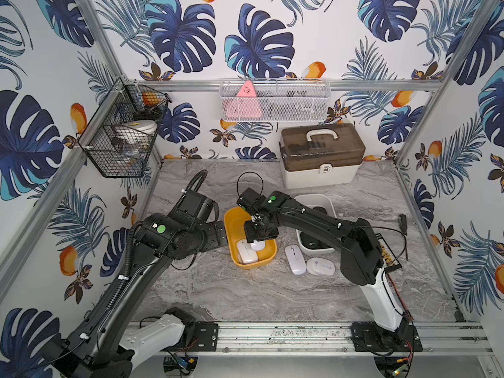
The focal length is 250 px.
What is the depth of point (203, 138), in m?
1.17
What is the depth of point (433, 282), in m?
0.87
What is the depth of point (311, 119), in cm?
93.3
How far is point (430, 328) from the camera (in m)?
0.79
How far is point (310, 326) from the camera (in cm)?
79.3
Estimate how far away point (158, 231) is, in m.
0.46
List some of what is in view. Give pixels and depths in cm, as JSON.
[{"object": "black handle screwdriver", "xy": [403, 217], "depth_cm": 100.4}, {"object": "brown lid storage case", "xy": [331, 153], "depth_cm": 96.8}, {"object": "red black power cable", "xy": [410, 315], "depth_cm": 79.7}, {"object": "black wire basket", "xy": [120, 137], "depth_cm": 82.1}, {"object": "pink triangle object", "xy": [246, 106], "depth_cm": 88.7}, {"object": "white bowl in basket", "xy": [149, 127], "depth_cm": 83.7}]
